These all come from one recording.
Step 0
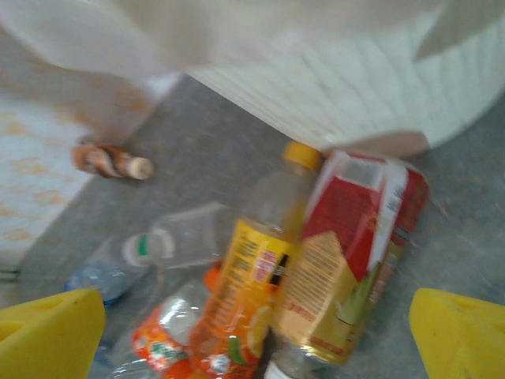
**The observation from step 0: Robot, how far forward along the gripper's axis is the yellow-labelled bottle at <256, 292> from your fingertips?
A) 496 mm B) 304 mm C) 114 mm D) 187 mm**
C) 114 mm

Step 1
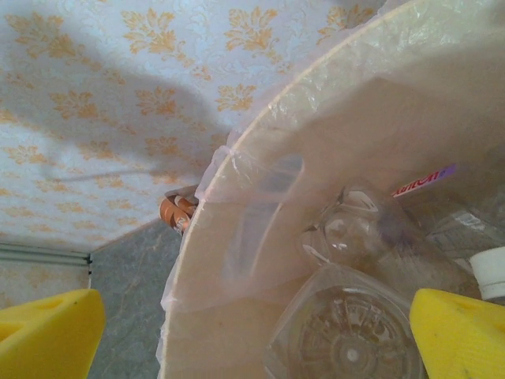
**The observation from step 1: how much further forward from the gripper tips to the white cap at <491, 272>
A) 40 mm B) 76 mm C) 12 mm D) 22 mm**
A) 40 mm

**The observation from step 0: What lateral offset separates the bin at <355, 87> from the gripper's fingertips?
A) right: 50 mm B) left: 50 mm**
A) right: 50 mm

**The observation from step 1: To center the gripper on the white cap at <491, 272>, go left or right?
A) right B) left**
A) right

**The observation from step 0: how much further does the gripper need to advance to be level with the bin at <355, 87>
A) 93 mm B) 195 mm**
A) 93 mm

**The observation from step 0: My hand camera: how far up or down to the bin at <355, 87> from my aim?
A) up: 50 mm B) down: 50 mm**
A) up: 50 mm

